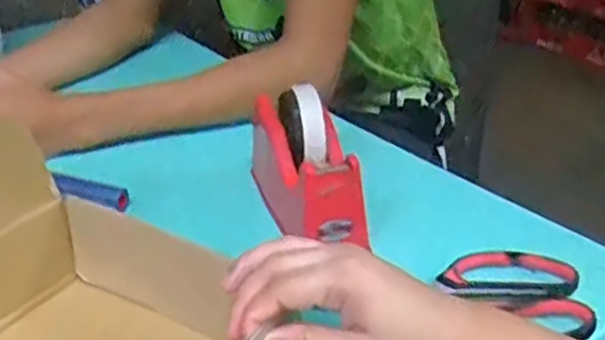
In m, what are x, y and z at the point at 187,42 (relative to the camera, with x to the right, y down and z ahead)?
(-0.165, -0.183, 0.978)

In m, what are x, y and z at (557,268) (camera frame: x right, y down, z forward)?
(0.188, 0.073, 0.497)

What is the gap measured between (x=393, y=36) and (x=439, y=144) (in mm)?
218

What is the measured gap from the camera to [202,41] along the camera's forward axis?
973mm

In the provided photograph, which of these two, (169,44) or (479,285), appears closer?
(479,285)

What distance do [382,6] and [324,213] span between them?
1.407 feet

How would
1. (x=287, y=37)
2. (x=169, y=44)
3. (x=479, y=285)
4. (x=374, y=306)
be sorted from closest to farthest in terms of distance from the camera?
(x=374, y=306)
(x=479, y=285)
(x=287, y=37)
(x=169, y=44)

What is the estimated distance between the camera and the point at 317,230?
0.519m

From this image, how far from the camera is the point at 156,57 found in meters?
1.007

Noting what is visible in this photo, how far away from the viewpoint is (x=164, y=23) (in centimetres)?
99.9

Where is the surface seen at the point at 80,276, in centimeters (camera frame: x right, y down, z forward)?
(-16.5, 7.9, 50.5)

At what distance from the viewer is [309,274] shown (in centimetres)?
37.3

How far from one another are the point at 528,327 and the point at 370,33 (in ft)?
1.876

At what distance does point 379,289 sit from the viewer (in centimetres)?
36.8

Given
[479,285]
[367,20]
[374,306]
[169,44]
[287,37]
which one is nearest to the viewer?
[374,306]

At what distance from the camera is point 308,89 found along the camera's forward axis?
0.553 metres

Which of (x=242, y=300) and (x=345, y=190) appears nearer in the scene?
(x=242, y=300)

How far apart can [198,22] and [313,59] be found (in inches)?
10.86

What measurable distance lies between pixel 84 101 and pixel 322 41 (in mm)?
268

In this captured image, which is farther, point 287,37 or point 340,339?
point 287,37

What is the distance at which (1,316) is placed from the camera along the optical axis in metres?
0.461

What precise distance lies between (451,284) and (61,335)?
27.5cm

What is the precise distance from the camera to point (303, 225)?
0.523 meters
